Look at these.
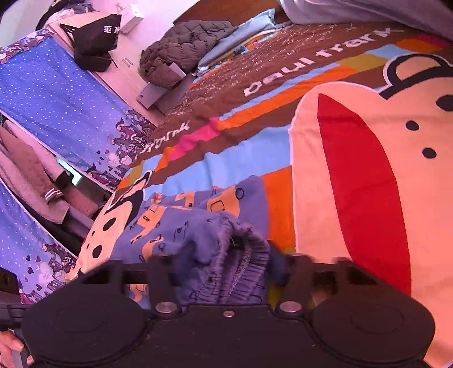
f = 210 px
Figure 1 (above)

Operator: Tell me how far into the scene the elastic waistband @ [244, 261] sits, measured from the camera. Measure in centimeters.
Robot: 12.3
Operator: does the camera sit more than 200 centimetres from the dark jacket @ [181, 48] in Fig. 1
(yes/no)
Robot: no
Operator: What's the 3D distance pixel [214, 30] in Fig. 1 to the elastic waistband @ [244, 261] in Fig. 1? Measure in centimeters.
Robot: 167.2
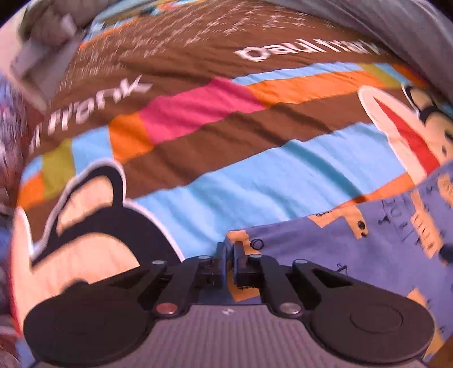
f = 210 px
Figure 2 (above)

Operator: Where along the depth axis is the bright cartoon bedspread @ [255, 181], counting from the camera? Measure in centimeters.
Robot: 19.4
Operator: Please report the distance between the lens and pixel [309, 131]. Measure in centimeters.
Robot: 21.8
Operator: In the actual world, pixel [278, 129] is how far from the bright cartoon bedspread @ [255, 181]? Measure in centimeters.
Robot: 7.3
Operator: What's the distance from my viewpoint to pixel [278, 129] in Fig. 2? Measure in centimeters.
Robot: 22.1
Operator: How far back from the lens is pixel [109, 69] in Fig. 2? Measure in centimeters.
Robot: 35.5
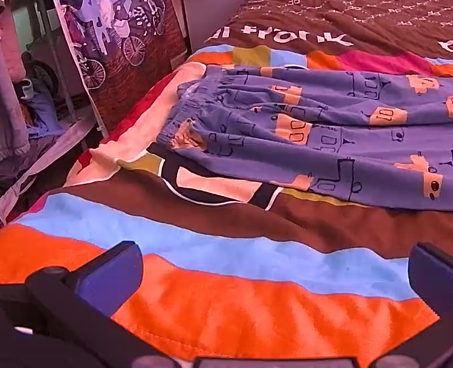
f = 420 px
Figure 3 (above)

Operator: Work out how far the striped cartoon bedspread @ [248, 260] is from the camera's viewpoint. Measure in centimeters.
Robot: 27.7
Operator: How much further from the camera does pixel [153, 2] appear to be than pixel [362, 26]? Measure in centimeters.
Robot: 44.2
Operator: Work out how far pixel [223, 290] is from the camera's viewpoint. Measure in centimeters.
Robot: 23.4
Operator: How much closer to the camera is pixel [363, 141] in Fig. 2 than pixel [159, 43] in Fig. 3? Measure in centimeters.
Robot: 107.4
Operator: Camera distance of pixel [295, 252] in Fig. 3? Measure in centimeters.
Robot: 28.5
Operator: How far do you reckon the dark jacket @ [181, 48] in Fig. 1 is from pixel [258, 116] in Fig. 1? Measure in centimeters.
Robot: 122.9
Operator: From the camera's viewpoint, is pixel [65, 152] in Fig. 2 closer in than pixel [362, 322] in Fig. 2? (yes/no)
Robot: no
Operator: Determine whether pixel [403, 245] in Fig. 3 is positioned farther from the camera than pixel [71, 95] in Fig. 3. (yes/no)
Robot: no
